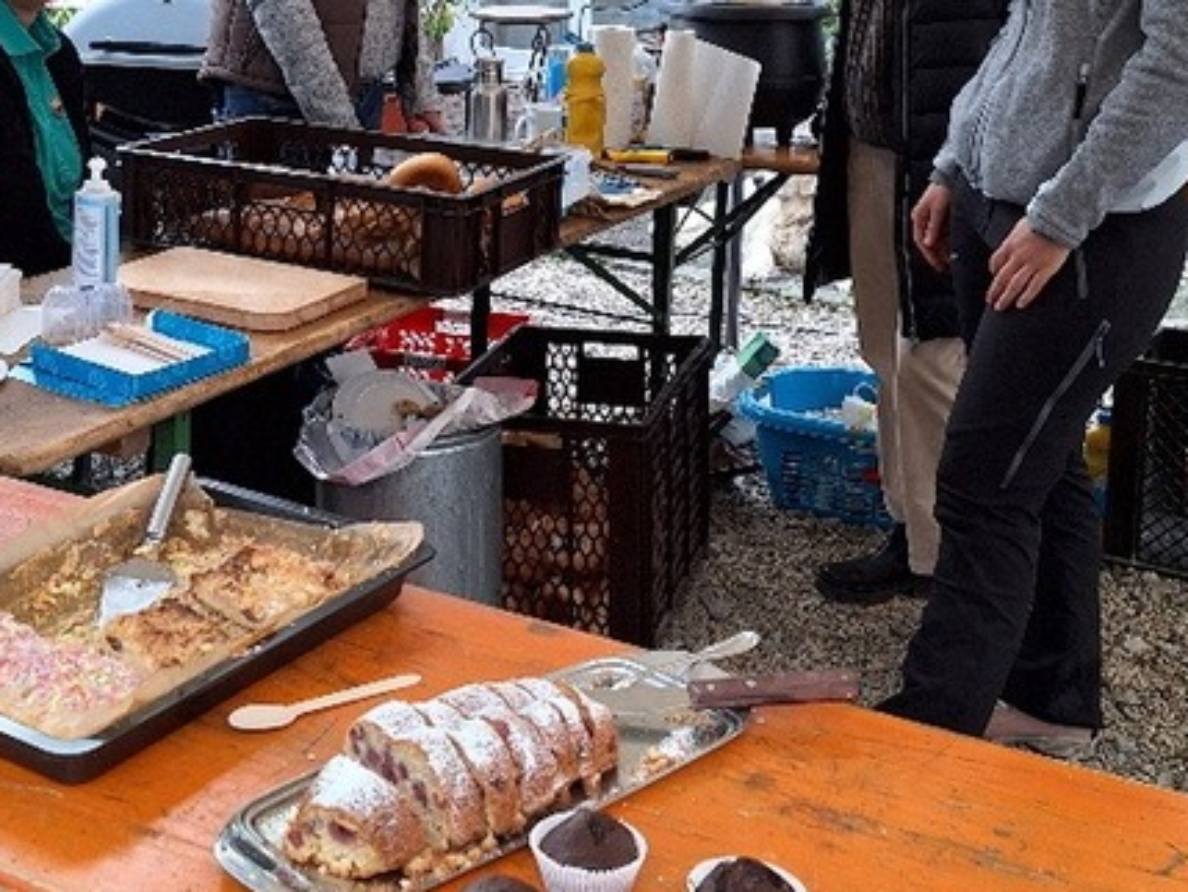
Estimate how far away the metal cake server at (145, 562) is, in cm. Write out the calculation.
Edge pixels: (190, 456), (96, 621)
Physical size ~ 20.2 cm
Size in pixels = sqrt((190 - 96)**2 + (621 - 456)**2) = 190 px
Focal length ~ 1690 px
Depth = focal length * physical size / size in pixels = 1690 * 20.2 / 190 = 179.7 cm
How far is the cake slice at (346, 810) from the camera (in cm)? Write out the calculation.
Edge pixels: (311, 780), (422, 855)
Physical size ~ 10.4 cm
Size in pixels = sqrt((422 - 311)**2 + (855 - 780)**2) = 134 px
Depth = focal length * physical size / size in pixels = 1690 * 10.4 / 134 = 131.2 cm
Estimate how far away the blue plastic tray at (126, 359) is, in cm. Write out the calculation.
Edge pixels: (38, 386), (239, 332)
Physical size ~ 30.1 cm
Size in pixels = sqrt((239 - 38)**2 + (386 - 332)**2) = 208 px
Depth = focal length * physical size / size in pixels = 1690 * 30.1 / 208 = 244.6 cm
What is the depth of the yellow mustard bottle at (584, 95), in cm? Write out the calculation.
Edge pixels: (592, 47), (592, 155)
Physical size ~ 28.3 cm
Size in pixels = 155 - 47 = 108 px
Depth = focal length * physical size / size in pixels = 1690 * 28.3 / 108 = 442.8 cm
